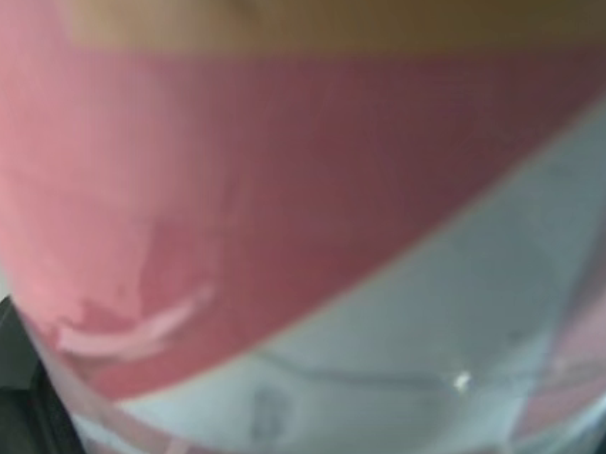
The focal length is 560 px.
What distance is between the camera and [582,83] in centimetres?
6.0

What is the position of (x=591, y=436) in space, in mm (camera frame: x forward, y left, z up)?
(68, -33, -24)

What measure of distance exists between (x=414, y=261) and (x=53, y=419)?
0.153 feet

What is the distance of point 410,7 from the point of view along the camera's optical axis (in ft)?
0.16

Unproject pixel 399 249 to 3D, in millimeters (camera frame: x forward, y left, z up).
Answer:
(54, -9, -2)

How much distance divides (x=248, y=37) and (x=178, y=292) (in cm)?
2.5

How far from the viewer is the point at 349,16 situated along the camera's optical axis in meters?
0.05

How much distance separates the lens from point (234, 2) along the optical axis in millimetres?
45

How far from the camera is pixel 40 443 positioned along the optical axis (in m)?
0.07

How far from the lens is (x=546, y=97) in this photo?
58 millimetres

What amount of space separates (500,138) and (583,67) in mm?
13

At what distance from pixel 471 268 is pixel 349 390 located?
0.056 ft

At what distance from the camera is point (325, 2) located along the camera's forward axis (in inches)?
1.84

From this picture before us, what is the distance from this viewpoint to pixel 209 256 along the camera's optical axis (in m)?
0.05

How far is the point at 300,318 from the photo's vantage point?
2.17 inches

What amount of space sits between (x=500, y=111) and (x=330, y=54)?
1.9 cm

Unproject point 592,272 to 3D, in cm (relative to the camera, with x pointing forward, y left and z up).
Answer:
(6.5, -3.2, -0.5)
